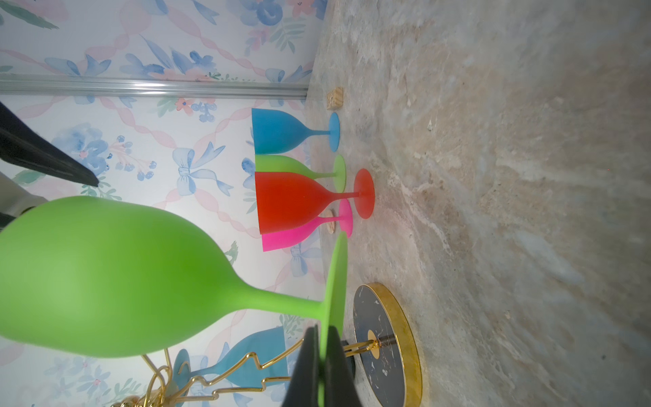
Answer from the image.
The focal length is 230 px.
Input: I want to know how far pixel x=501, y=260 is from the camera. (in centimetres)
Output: About 15.9 cm from the camera.
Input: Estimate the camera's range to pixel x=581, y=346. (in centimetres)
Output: Roughly 12.1 cm.
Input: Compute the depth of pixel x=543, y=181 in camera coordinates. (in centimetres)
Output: The depth is 13.2 cm.
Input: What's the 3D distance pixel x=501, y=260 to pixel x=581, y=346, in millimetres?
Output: My estimate is 53 mm.
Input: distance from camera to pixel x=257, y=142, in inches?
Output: Pixel x=257, y=142 sits about 16.5 in away.
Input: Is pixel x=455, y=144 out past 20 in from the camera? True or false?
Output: false
